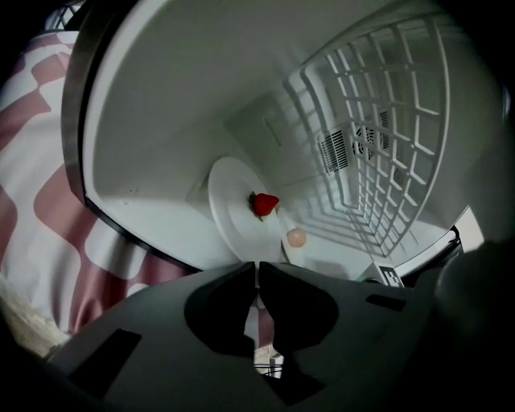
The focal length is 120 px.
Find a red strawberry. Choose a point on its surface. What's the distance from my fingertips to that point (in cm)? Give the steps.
Where the fingertips would meet: pixel (265, 260), depth ~ 11.0 cm
Red strawberry: pixel (263, 203), depth ~ 15.9 cm
Ahead = object depth - fingertip depth = 15.9 - 11.0 = 4.9 cm
Right of the fingertips ~ 0.1 cm
Down from the fingertips ~ -5.4 cm
Straight-line distance = sqrt(ahead**2 + right**2 + down**2) = sqrt(4.9**2 + 0.1**2 + (-5.4)**2) = 7.3 cm
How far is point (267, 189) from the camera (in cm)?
27.8
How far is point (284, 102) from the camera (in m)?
0.157
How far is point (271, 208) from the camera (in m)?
0.162
